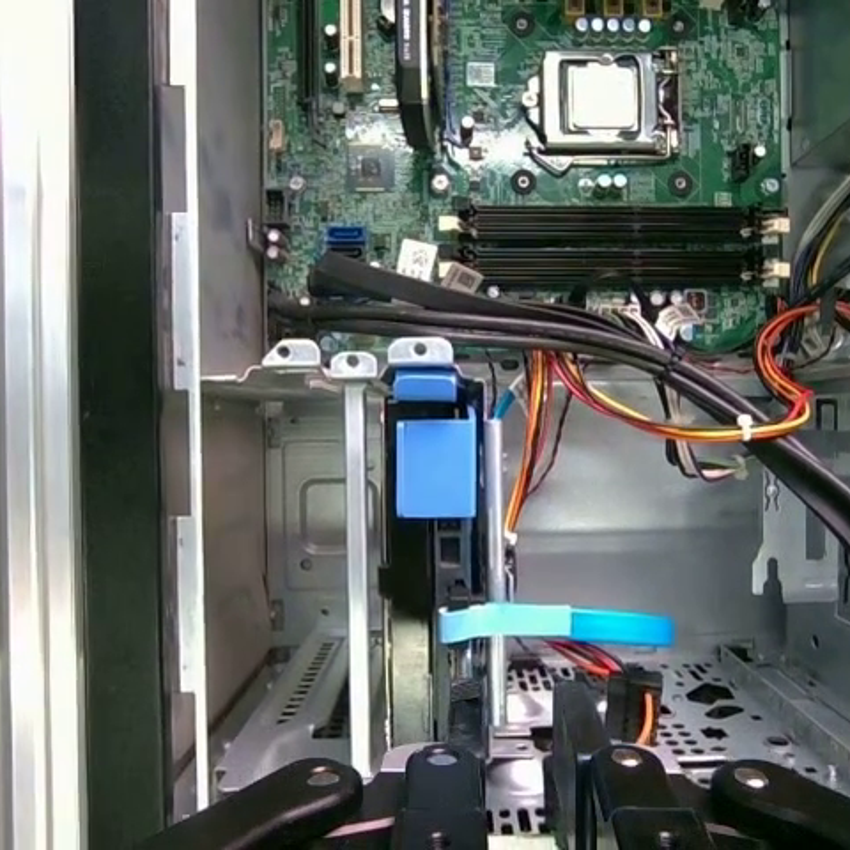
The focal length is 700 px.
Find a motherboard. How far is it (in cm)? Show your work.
Location: (502, 149)
Endpoints: (266, 176), (781, 176)
Apparent span = 781 - 266 = 515 px
Physical span ≈ 24.6 cm
Distance from the camera = focal length × physical span / apparent span = 700 × 24.6 / 515 = 33.4 cm
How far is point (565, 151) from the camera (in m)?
0.329
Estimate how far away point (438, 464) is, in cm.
18.8
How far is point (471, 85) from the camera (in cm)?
33.0
